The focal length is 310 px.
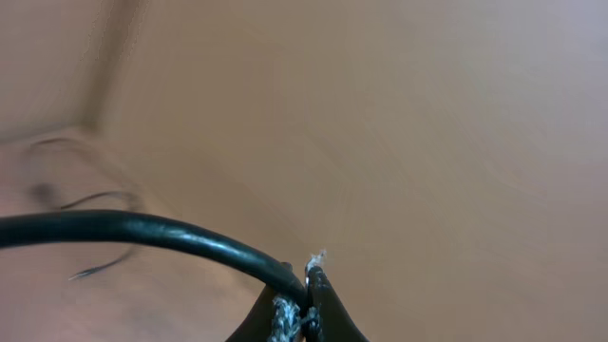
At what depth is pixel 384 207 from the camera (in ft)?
1.66

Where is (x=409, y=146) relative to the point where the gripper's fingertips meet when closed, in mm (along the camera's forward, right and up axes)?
(359, 156, 71)

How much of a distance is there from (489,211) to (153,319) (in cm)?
58.7

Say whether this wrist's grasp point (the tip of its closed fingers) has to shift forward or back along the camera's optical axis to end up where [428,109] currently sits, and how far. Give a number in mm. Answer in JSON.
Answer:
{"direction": "forward", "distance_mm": 331}

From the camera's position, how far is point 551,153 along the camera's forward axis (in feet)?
1.28

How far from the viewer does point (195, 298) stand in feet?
2.02

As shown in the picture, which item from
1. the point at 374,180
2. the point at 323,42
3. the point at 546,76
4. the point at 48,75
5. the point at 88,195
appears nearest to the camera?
the point at 546,76

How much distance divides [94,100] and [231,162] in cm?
35.5

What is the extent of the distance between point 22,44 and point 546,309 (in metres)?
0.92

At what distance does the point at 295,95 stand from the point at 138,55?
0.33 m

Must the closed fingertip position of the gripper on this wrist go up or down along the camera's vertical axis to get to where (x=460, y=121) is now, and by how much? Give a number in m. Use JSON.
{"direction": "up", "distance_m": 0.103}

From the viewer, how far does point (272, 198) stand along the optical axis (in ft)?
1.91

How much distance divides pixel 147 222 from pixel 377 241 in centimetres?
50.4

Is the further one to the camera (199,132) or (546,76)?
(199,132)

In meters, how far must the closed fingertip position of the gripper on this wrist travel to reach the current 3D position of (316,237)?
0.49

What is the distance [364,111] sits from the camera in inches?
18.15

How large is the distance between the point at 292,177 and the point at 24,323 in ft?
1.49

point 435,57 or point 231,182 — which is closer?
point 435,57

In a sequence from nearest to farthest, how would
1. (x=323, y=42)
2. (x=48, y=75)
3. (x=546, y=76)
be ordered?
(x=546, y=76) → (x=323, y=42) → (x=48, y=75)

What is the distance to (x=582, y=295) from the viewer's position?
44.1cm

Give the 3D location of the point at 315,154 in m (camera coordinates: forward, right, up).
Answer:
(0.515, 0.018, 0.029)

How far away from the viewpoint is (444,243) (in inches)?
19.29

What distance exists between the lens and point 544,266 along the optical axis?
44.5cm

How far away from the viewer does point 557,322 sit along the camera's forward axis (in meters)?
0.47

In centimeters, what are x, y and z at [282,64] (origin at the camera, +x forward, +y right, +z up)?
(47.9, -3.5, 16.7)

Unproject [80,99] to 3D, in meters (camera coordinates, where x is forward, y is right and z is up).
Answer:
(0.663, -0.488, 0.158)

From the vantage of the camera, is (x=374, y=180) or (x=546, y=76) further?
(x=374, y=180)
